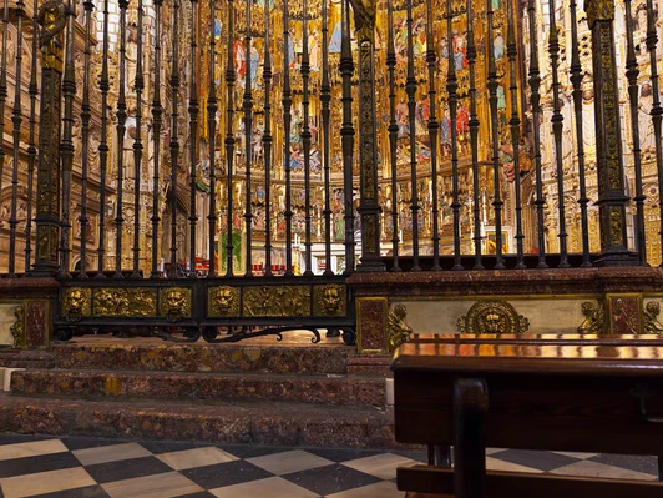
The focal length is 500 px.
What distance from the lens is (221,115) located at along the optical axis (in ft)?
48.8

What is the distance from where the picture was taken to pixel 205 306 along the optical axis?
3977 mm

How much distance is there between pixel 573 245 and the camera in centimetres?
1120

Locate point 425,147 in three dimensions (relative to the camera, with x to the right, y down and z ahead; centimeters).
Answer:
(275, -295, 1475)

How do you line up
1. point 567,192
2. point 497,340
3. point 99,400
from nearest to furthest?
point 497,340 < point 99,400 < point 567,192

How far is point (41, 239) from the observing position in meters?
4.14

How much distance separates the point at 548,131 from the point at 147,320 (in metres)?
10.9

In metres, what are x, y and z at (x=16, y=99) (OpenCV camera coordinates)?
(-2.76, -1.31, 4.41)

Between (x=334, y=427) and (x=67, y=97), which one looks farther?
(x=67, y=97)

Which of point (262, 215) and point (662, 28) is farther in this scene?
point (262, 215)

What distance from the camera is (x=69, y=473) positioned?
2443 millimetres

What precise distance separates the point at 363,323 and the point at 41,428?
86.8 inches

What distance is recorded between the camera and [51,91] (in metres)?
4.31

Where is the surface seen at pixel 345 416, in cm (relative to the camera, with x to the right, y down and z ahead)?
(9, 100, 302)

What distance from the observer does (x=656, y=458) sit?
2602 millimetres

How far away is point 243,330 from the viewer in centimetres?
395

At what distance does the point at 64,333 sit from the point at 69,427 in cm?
111

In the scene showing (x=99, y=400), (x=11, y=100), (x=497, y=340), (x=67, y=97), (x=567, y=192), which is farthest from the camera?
(x=567, y=192)

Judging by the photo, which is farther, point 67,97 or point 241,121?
point 241,121

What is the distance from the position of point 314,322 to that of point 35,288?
2275mm

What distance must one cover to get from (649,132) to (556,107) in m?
8.54

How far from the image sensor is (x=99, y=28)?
12304 millimetres

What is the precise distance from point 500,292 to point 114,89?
41.0 feet
